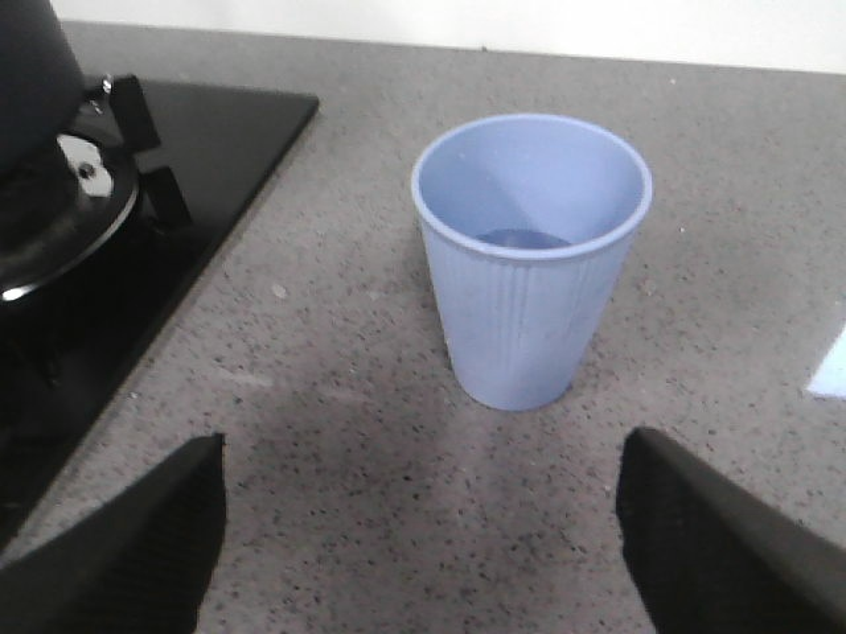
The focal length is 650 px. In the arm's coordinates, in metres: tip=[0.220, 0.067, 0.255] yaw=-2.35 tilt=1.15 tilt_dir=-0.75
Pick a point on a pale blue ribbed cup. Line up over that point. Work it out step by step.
Pale blue ribbed cup: at (530, 278)
Where the gripper would land: below the image
Gap right in the image ≈ 0.032 m
Gap up in the image ≈ 0.092 m
Image right, in the arm's axes = (cos(yaw), sin(yaw)) = (cos(-2.35), sin(-2.35)) = (-0.703, -0.711)
Image up, in the arm's axes = (-sin(yaw), cos(yaw)) = (0.711, -0.703)
Move = gap right × image right + gap up × image up = 0.032 × (-0.703, -0.711) + 0.092 × (0.711, -0.703) = (0.043, -0.087) m
Goal = tip + move = (0.220, 0.067) + (0.043, -0.087) = (0.263, -0.020) m
Distance to move = √(0.043² + (-0.087)²) = 0.097 m
Lined up to begin with (within 0.02 m)? 0.097 ≥ 0.02, so no
